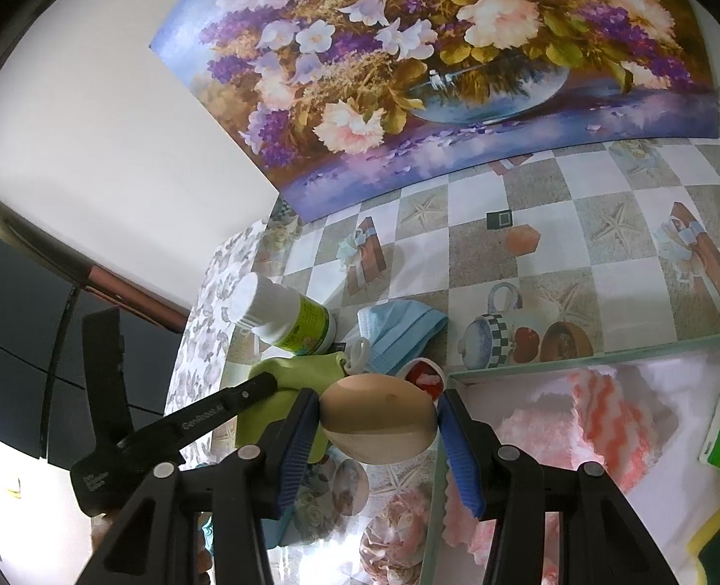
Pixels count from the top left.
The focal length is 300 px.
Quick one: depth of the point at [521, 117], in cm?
approximately 22.6cm
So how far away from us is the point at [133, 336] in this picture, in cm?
approximately 111.8cm
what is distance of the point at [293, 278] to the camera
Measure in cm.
approximately 40.0cm
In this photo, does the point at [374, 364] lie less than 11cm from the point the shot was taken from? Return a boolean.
false
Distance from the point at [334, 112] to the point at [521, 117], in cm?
approximately 19.6cm
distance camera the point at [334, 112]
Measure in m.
approximately 0.289m
